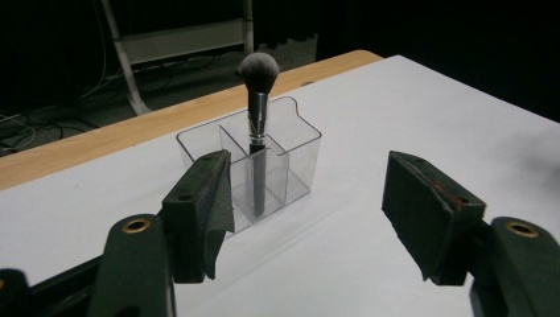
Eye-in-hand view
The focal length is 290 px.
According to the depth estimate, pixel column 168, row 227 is 0.07 m from the camera.
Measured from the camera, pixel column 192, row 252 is 0.07 m away.
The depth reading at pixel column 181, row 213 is 0.07 m.
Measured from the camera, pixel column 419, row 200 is 0.08 m away.
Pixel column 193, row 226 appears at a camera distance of 0.07 m.
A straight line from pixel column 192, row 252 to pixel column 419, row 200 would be 0.06 m long.
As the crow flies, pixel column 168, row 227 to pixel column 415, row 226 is 0.07 m.
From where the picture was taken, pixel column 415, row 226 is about 0.08 m away.
